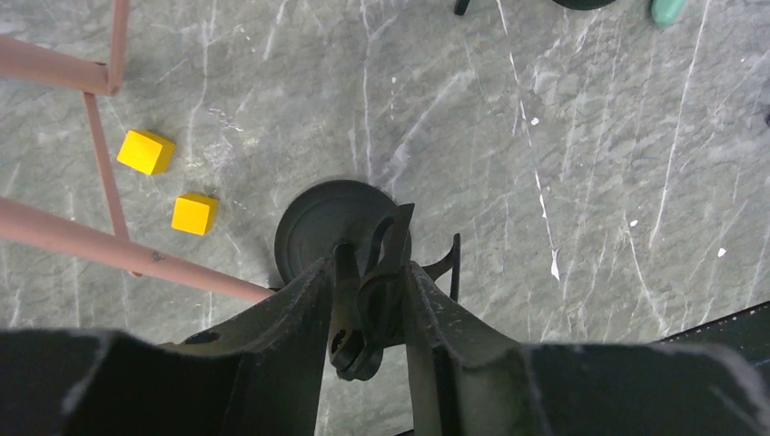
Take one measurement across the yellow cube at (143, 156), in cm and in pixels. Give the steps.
Physical size ≈ 2.9 cm
Edge pixels: (138, 170), (153, 134)
Apparent size = √((153 - 138)² + (170 - 134)²) = 39 px
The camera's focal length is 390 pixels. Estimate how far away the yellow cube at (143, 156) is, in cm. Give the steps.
Distance from the camera = focal length × physical size / apparent size = 390 × 2.9 / 39 = 29.0 cm
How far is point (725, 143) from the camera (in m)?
0.366
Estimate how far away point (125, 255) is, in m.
0.177
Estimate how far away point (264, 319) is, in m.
0.087
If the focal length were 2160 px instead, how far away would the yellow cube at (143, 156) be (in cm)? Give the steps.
Distance from the camera = focal length × physical size / apparent size = 2160 × 2.9 / 39 = 160.6 cm
